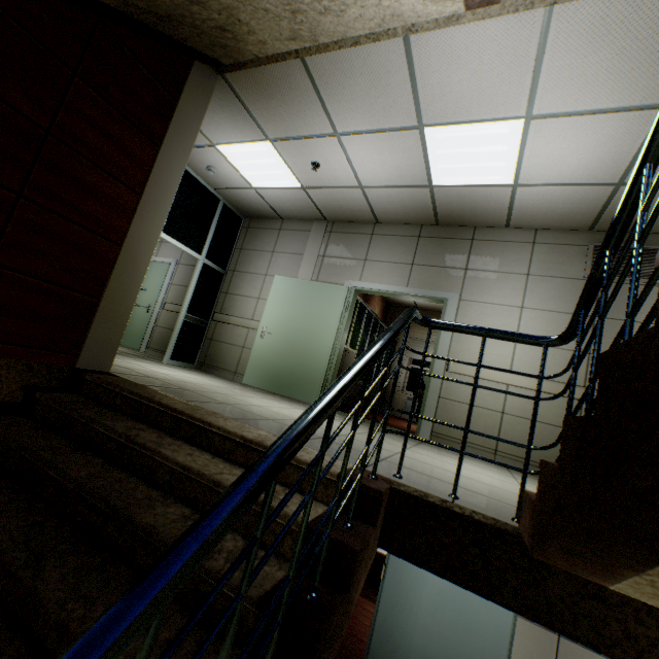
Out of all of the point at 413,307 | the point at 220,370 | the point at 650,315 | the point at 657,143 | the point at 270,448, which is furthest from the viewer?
the point at 220,370

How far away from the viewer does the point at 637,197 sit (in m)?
1.20

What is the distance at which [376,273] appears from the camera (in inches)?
217

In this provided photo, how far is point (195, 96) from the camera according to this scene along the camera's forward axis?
3273 millimetres

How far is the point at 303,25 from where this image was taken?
2.56 metres

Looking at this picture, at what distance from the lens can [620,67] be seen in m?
2.51

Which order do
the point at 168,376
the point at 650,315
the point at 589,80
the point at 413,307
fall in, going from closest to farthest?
the point at 650,315 → the point at 413,307 → the point at 589,80 → the point at 168,376

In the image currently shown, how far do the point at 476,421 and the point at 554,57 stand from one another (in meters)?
3.84

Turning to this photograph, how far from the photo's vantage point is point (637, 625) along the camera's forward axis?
125cm

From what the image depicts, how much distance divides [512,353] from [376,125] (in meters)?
3.35

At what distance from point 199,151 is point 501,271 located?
16.0ft

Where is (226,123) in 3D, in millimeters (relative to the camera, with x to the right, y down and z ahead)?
(-1342, -2678, 4273)

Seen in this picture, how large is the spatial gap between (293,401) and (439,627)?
3317 millimetres

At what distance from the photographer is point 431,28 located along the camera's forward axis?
2512mm

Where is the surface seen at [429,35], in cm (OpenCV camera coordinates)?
(81, -236, 264)

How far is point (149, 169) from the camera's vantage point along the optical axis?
3027 millimetres

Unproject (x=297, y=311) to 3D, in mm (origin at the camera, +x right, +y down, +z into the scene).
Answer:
(-564, -313, 5730)

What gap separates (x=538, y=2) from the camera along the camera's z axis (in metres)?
2.20

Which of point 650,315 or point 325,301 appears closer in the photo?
point 650,315

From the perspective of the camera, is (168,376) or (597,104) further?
(168,376)

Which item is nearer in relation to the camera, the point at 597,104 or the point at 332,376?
the point at 597,104

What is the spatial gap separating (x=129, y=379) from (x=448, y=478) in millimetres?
2723

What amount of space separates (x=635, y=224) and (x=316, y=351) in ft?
15.0
